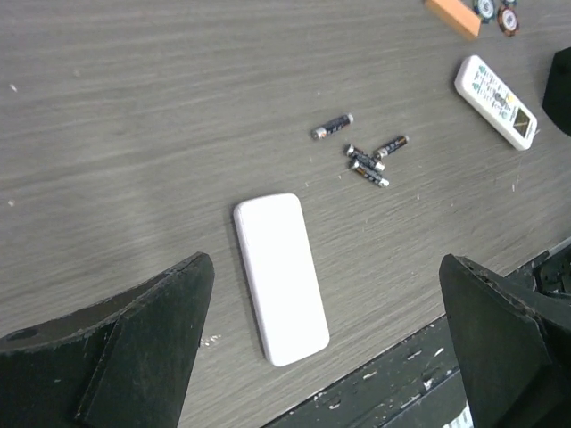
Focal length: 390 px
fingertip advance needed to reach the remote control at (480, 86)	305 mm
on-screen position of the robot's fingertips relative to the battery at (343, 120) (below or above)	below
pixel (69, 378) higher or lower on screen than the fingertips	lower
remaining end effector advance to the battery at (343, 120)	212 mm
